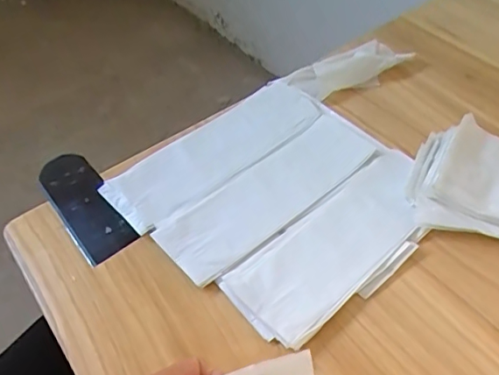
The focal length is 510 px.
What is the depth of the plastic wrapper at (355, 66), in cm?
67.1
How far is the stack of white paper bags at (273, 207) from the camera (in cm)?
54.2
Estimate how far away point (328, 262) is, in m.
0.48
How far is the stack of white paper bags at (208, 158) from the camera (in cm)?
58.5
